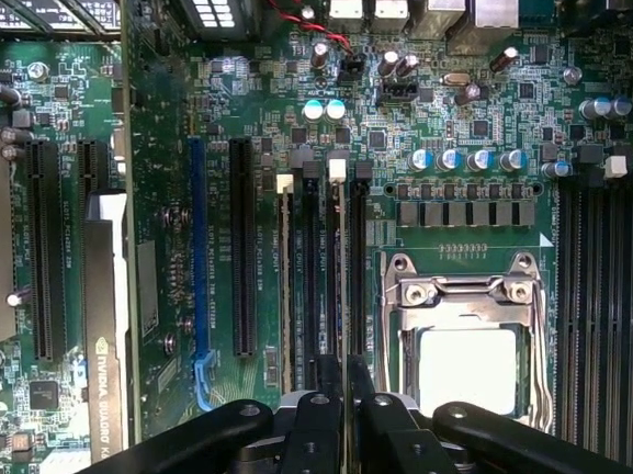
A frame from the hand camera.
Operator: How much is the distance from the CPU socket at (463, 352) to point (245, 413) in cm? No need to be exact.
Robot: approximately 12 centimeters
Operator: Where in the image do you see the black-topped expansion card, and how far from the camera (in cm)?
Robot: (106, 330), 11 centimeters
